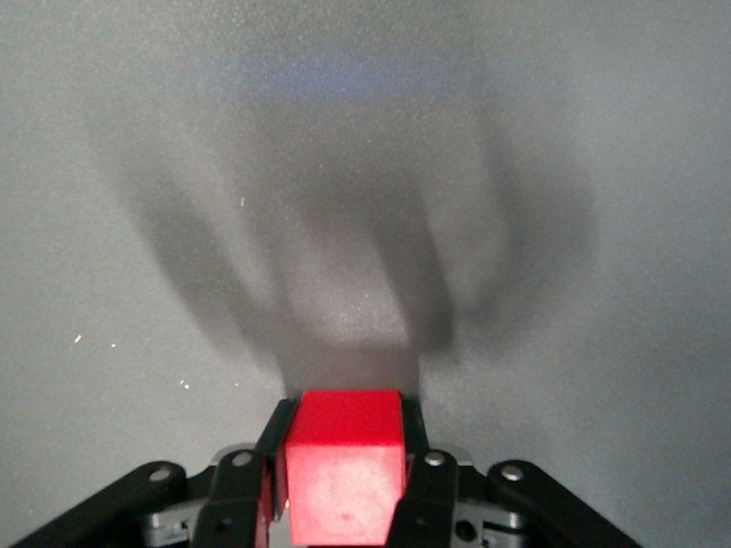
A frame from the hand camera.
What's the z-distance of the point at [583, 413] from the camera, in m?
0.157

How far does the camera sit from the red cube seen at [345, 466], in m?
0.121

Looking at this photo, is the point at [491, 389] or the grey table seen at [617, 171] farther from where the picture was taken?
point at [491, 389]

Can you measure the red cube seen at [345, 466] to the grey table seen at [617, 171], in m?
0.115

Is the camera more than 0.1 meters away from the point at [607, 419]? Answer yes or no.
Yes

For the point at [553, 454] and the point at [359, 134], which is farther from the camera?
point at [553, 454]

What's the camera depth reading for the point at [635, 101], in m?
0.122

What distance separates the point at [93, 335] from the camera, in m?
0.150

